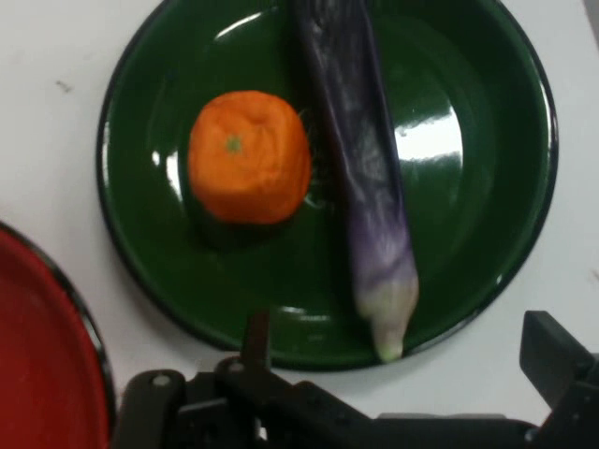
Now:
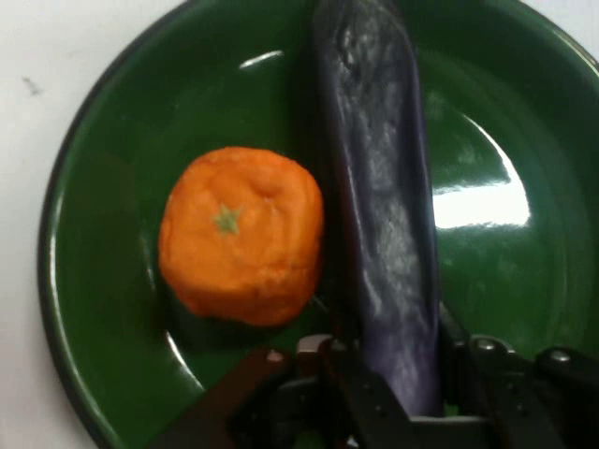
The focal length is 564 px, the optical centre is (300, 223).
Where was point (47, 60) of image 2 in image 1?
[71, 63]
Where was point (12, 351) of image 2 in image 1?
[95, 278]
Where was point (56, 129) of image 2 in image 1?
[90, 114]
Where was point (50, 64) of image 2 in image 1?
[74, 66]
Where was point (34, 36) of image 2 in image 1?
[57, 48]
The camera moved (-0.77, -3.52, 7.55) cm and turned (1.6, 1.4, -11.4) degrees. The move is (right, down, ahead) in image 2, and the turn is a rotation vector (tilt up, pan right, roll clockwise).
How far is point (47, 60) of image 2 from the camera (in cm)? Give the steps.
In image 1: (71, 63)
Lens distortion: small
With the camera's turn undone = (71, 63) rotated by (-1.6, -1.4, 11.4) degrees = (92, 35)
Shift in x = 92 − 47 = 45 px
Pixels from centre = 92 − 300 = -208 px
Depth = (focal length × move right − pixels from centre × move ahead) / shift = (564 × (-0.77) − (-208) × 7.55) / 45 = (-434.28 − (-1570.4)) / 45 = 1136.12 / 45 = 25.2 cm
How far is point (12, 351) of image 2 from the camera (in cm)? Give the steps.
In image 1: (95, 278)
Lens distortion: small
With the camera's turn undone = (95, 278) rotated by (-1.6, -1.4, 11.4) degrees = (70, 251)
Shift in y = 251 − 351 = -100 px
Pixels from centre = 251 − 223 = 28 px
Depth = (focal length × move down − pixels from centre × move ahead) / shift = (564 × (-3.52) − 28 × 7.55) / (-100) = (-1985.28 − 211.4) / (-100) = -2196.68 / (-100) = 22.0 cm
